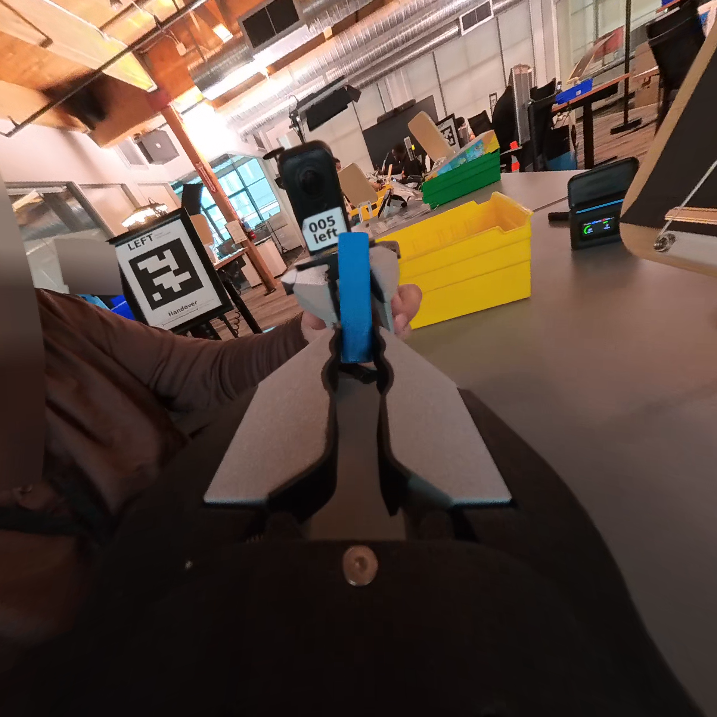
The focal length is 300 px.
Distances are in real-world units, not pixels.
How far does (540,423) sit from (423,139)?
5.609 ft

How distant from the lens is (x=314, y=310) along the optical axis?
17.3cm

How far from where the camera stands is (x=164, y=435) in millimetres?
428

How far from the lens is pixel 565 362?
0.271m

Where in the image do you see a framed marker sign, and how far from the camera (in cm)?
[170, 271], 81.6 cm

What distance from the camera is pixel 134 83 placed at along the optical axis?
371.3 centimetres

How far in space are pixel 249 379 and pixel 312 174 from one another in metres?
0.287

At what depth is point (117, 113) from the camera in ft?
13.828

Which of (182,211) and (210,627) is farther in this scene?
(182,211)

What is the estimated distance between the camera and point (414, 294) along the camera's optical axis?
0.239 metres

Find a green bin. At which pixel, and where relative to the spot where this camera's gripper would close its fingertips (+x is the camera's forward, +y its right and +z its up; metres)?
(461, 182), offset (0.981, 0.390, 0.649)

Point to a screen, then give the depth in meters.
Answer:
(597, 209), 0.397 meters

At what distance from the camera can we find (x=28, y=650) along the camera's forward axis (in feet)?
0.815

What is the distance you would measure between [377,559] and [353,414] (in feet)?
0.927

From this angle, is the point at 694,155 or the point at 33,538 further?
the point at 33,538

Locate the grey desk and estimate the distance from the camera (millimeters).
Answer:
[543,388], 257 millimeters

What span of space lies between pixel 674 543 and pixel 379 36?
7.055 metres

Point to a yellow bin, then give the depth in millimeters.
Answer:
(458, 264), 366 millimeters

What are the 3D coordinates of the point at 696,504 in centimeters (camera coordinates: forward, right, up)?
(15.6, 17.5, -7.6)

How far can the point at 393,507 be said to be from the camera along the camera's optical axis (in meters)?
0.212

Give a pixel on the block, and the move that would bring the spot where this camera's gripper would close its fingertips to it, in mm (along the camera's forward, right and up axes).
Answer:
(354, 302), offset (-15, -1, 11)

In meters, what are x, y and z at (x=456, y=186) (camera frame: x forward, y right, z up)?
(1.144, 0.373, 0.655)

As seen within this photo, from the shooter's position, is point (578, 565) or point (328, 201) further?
point (328, 201)
